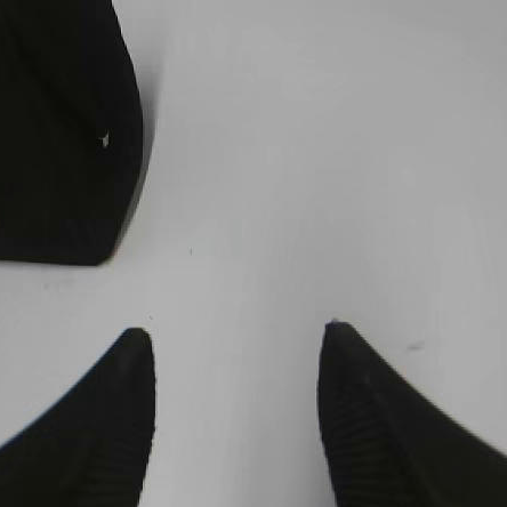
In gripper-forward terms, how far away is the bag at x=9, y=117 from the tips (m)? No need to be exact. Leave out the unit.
0.21
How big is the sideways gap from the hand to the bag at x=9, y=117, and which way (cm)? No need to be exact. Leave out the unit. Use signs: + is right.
-12
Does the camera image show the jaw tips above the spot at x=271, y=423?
yes
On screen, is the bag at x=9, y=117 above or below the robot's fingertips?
above
